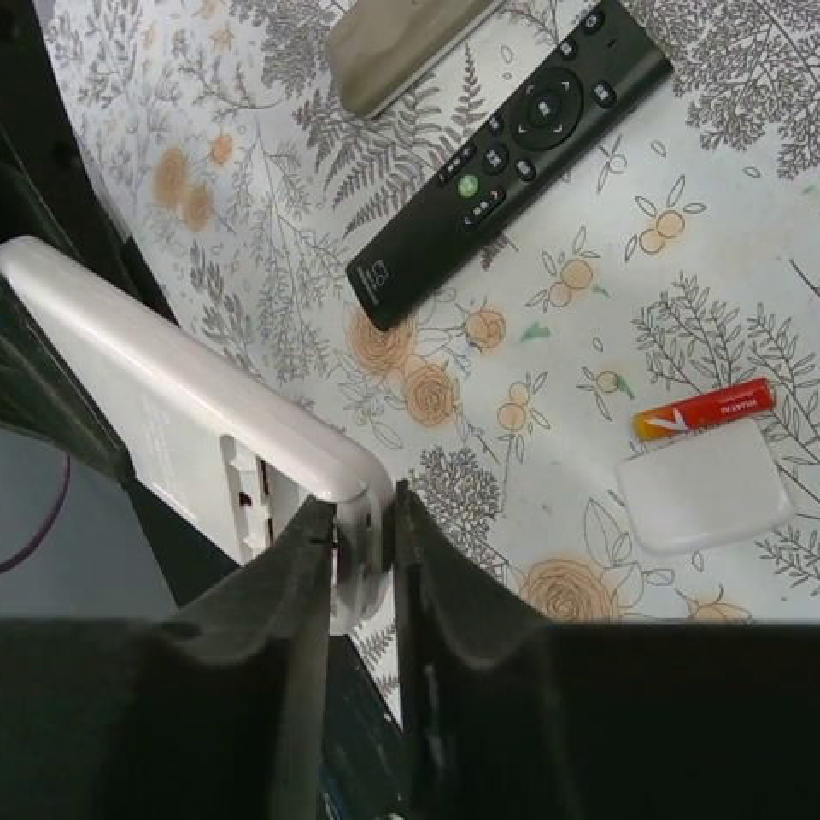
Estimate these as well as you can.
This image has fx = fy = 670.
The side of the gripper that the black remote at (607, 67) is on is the right.
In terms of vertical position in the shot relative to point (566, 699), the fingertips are further up.
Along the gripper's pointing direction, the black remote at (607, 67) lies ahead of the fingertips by 16 cm.
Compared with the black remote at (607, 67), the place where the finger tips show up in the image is lower.
